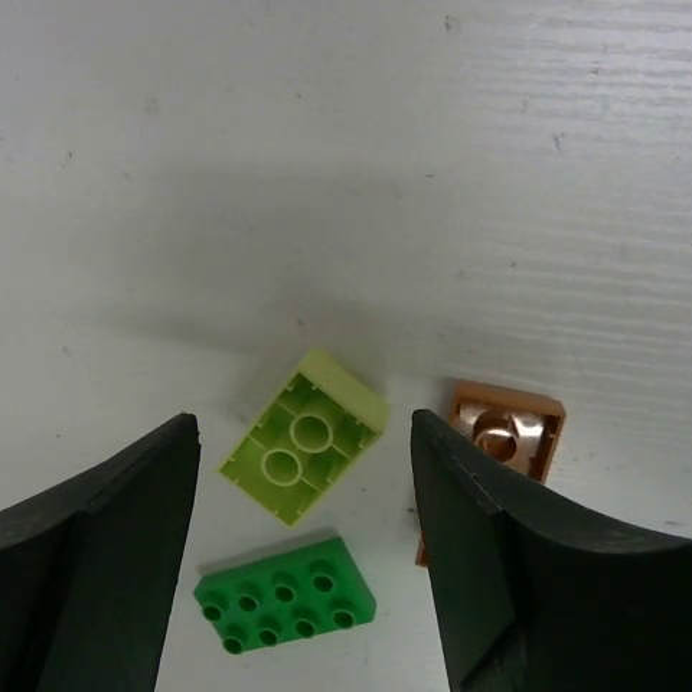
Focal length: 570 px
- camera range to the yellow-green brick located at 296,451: 0.174 meters
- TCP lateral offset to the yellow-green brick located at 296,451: left by 0.003 meters
